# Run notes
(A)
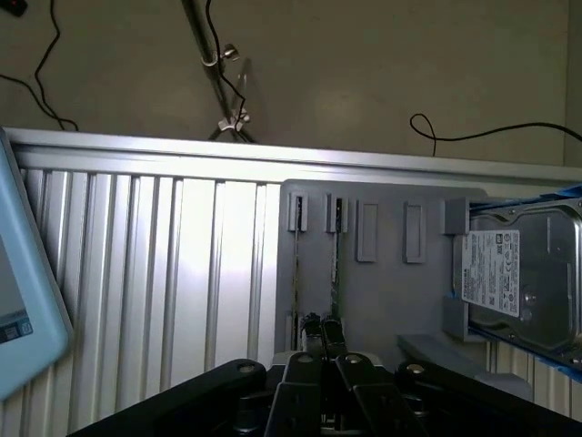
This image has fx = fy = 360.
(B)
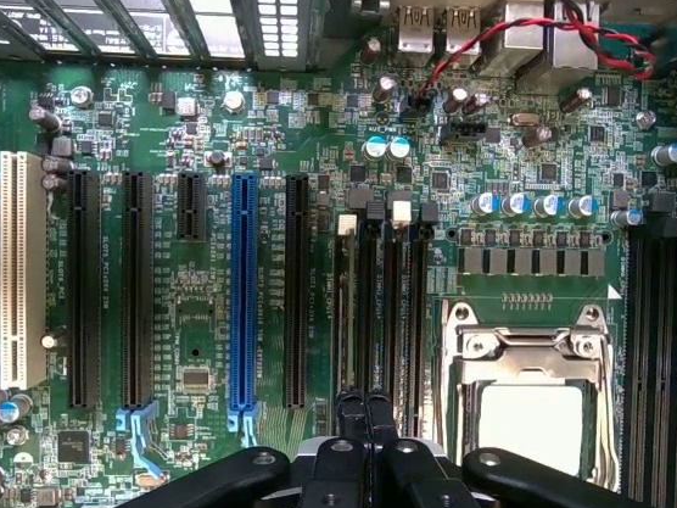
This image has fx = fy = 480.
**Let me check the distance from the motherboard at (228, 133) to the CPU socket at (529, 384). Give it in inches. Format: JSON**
{"estimate_in": 6.2}

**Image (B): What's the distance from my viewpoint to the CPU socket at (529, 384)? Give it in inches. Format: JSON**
{"estimate_in": 7.6}

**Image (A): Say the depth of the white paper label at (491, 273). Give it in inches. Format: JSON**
{"estimate_in": 11.0}

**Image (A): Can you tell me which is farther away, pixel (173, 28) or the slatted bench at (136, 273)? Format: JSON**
{"estimate": "pixel (173, 28)"}

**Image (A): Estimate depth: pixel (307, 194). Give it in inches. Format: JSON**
{"estimate_in": 13.2}

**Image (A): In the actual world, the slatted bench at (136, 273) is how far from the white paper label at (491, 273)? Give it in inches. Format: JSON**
{"estimate_in": 12.0}

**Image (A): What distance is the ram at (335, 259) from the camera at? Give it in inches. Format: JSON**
{"estimate_in": 13.0}

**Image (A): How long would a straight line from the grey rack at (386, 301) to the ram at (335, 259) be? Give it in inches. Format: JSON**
{"estimate_in": 2.6}

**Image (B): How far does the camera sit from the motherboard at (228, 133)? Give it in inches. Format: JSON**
{"estimate_in": 7.5}

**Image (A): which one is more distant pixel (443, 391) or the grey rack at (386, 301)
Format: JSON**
{"estimate": "grey rack at (386, 301)"}

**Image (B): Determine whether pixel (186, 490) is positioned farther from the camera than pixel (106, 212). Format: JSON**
{"estimate": false}

